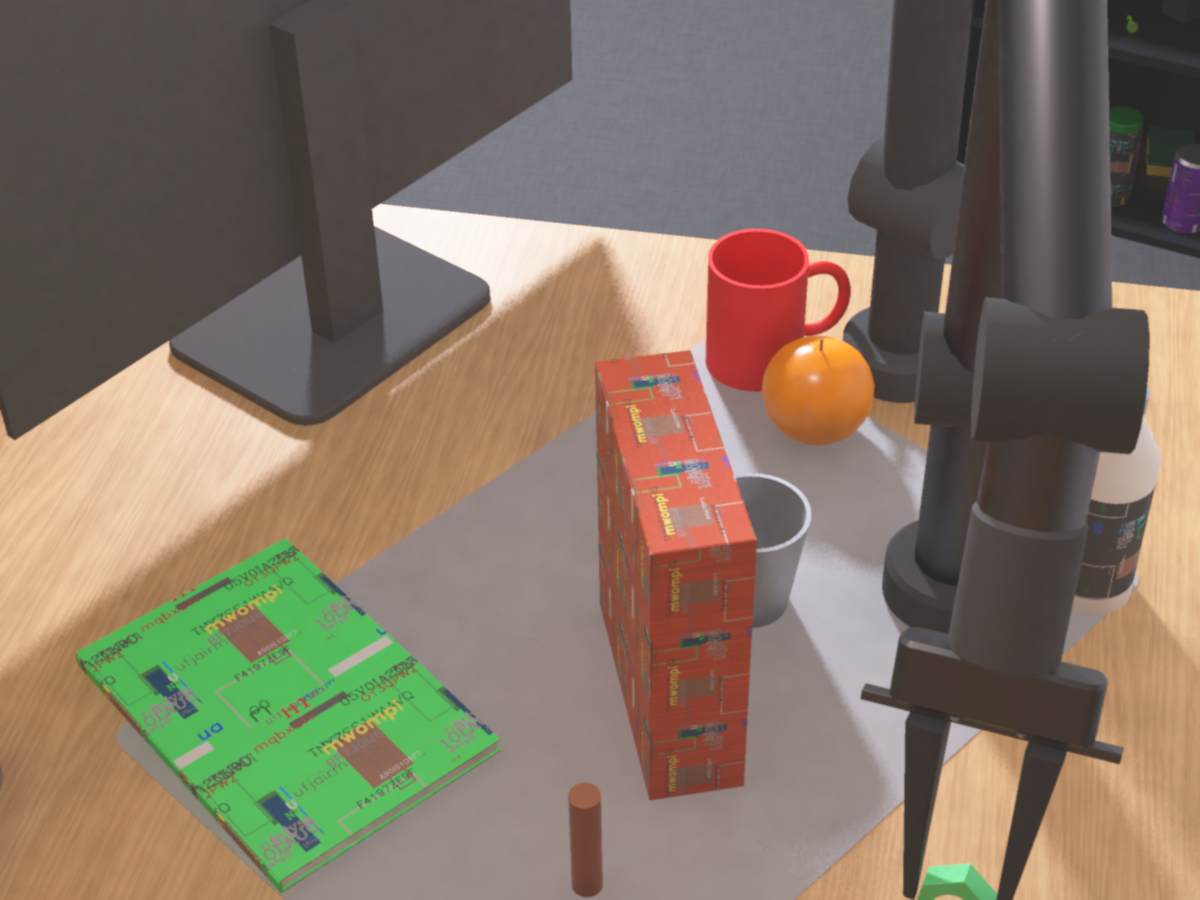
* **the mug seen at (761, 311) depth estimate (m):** 1.4
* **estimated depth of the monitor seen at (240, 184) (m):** 1.4
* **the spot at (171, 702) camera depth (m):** 1.3
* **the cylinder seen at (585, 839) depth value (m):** 1.1
